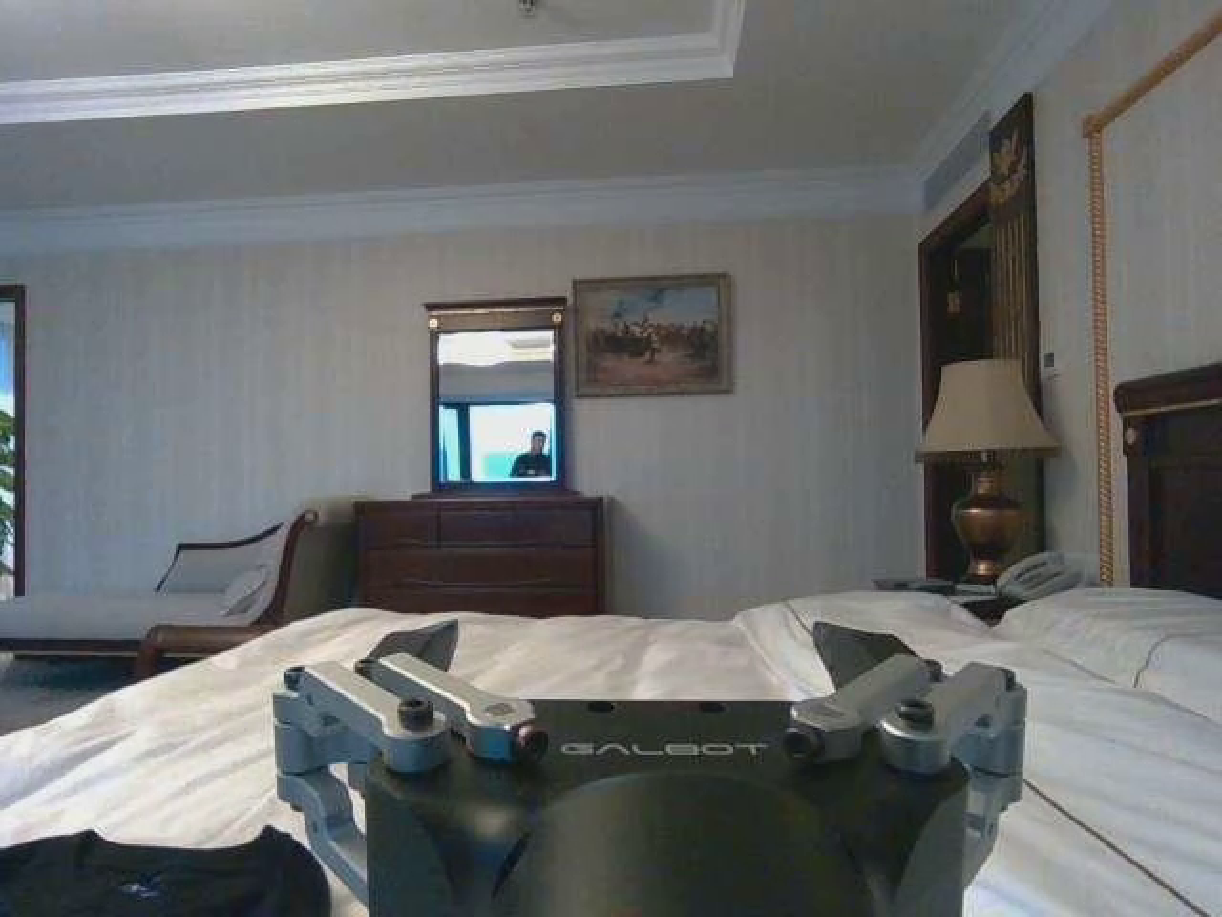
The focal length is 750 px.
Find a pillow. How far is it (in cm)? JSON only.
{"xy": [243, 591], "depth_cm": 323.4}
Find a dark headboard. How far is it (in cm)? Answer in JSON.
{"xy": [1169, 411], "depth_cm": 173.6}
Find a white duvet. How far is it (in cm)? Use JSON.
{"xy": [163, 763], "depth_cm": 90.1}
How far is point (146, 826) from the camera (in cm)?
74.7
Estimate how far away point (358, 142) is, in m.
3.229
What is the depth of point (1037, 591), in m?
1.959
